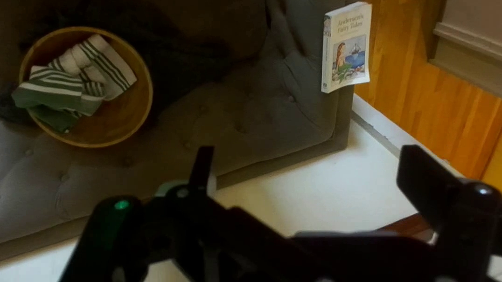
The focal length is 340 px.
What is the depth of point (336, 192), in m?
0.98
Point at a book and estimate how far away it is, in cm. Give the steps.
Location: (347, 46)
Edge pixels: (345, 86), (347, 5)
Apparent span = √((347 - 345)² + (86 - 5)²) = 81 px
True span ≈ 20.9 cm
Depth = focal length × true span / apparent span = 340 × 20.9 / 81 = 87.7 cm
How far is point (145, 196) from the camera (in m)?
0.90
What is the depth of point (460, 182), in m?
0.12
